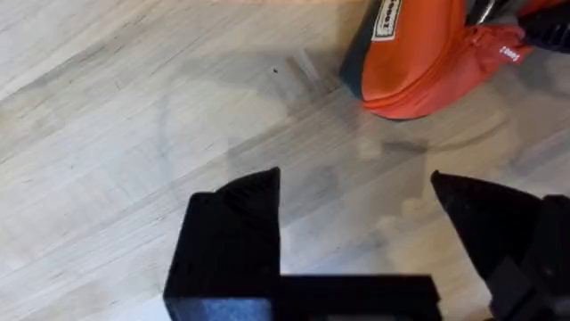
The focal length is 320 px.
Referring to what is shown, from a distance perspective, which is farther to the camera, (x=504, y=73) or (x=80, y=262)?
(x=80, y=262)

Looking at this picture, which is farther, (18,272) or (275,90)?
(18,272)

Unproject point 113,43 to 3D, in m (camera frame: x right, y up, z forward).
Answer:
(-0.152, 0.109, 0.292)

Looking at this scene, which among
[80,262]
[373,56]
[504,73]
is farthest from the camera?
[80,262]

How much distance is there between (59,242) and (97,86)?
0.162 m

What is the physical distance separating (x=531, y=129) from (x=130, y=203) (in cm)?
39.5

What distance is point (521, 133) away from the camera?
1.019ft

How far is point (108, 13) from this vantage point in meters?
0.289

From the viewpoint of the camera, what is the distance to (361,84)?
289 mm

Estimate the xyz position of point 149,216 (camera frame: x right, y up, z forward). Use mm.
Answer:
(-132, -52, 323)

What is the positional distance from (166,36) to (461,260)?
363 millimetres

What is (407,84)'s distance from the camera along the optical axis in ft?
0.759

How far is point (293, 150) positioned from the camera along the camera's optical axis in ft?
1.025

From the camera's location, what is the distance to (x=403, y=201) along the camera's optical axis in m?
0.322

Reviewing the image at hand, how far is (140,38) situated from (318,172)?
204mm

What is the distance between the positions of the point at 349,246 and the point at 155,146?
21.6 cm

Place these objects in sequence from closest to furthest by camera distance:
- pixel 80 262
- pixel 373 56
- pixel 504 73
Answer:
pixel 373 56, pixel 504 73, pixel 80 262

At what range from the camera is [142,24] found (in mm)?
290

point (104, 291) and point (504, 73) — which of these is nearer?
point (504, 73)

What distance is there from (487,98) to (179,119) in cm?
29.0

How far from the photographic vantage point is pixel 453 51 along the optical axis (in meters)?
0.216

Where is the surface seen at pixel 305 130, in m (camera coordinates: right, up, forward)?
(0.022, 0.032, 0.309)

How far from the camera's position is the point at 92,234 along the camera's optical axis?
0.326m
